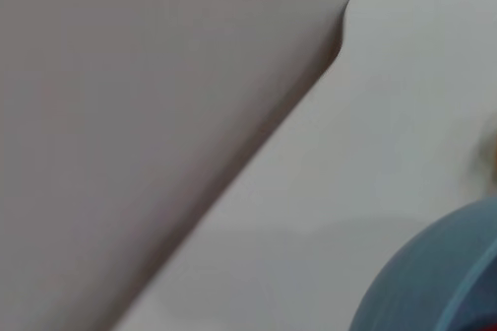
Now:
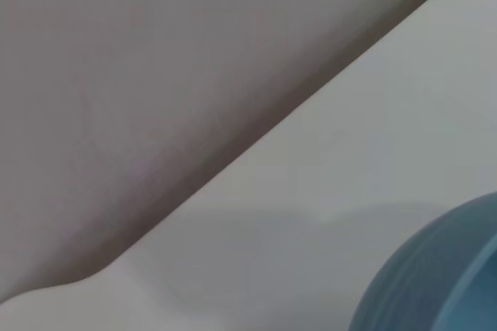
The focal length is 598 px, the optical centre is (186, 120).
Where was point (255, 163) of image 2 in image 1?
[166, 267]
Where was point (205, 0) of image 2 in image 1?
[84, 145]
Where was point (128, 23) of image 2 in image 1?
[9, 187]
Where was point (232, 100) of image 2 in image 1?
[138, 210]
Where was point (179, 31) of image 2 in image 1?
[65, 176]
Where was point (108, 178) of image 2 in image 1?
[24, 311]
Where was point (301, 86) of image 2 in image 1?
[206, 178]
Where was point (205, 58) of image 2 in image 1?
[98, 187]
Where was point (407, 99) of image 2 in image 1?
[297, 186]
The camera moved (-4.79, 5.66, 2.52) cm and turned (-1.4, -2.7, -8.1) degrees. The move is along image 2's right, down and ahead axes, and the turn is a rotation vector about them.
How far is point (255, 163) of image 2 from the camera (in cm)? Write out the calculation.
In image 1: (166, 267)
Lens distortion: small
Without the rotation = (166, 267) rotated by (1.4, 2.7, 8.1) degrees = (175, 249)
Shift in y = 249 - 163 = 86 px
Pixels from centre = 249 - 120 = 129 px
Depth = (focal length * move down - pixels from centre * move ahead) / shift = (598 * 5.66 - 129 * 2.52) / 86 = (3384.68 - 325.08) / 86 = 3059.6 / 86 = 35.6 cm
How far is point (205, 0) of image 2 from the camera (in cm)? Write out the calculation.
In image 1: (84, 145)
Lens distortion: small
Without the rotation = (84, 145) rotated by (1.4, 2.7, 8.1) degrees = (111, 118)
Shift in y = 118 - 0 = 118 px
Pixels from centre = 118 - 120 = -2 px
Depth = (focal length * move down - pixels from centre * move ahead) / shift = (598 * 5.66 - (-2) * 2.52) / 118 = (3384.68 - (-5.04)) / 118 = 3389.72 / 118 = 28.7 cm
